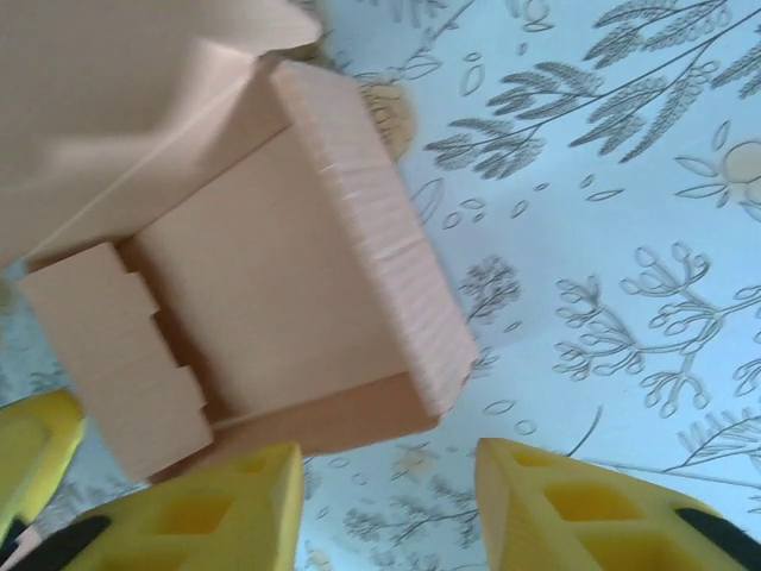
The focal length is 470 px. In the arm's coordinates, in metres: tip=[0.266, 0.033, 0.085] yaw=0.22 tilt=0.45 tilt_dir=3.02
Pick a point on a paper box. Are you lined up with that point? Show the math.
Paper box: pixel (244, 296)
Where the gripper would land: (443, 381)
Gap right in the image ≈ -0.099 m
Gap up in the image ≈ 0.001 m
Image right, in the arm's axes = (cos(yaw), sin(yaw)) = (cos(0.22), sin(0.22)) = (0.976, 0.218)
Image up, in the arm's axes = (-sin(yaw), cos(yaw)) = (-0.218, 0.976)
Move = gap right × image right + gap up × image up = -0.099 × (0.976, 0.218) + 0.001 × (-0.218, 0.976) = (-0.097, -0.021) m
New position = tip + move = (0.266, 0.033) + (-0.097, -0.021) = (0.169, 0.012) m
Distance to move = √((-0.097)² + (-0.021)²) = 0.099 m
Lined up (within 0.02 m)? 0.099 ≥ 0.02, so no
